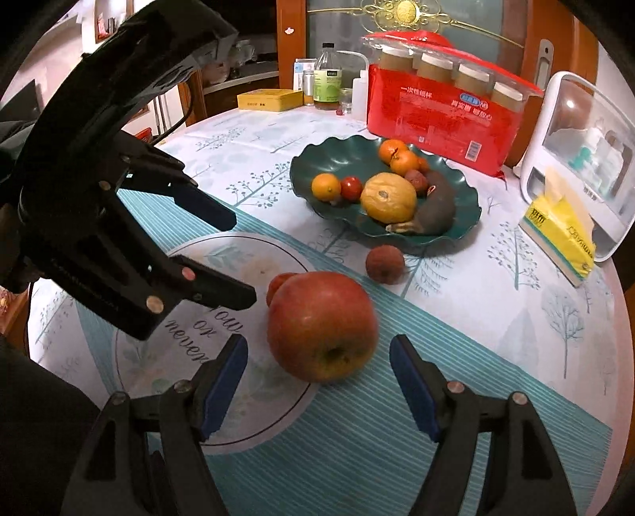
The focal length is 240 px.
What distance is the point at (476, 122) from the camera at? About 28.2 cm.
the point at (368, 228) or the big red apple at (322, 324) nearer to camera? The big red apple at (322, 324).
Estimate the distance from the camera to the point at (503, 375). About 14.3 cm.
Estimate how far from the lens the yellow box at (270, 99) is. About 51.0 cm.
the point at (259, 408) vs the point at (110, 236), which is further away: The point at (259, 408).
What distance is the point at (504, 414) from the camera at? About 5.7 cm.
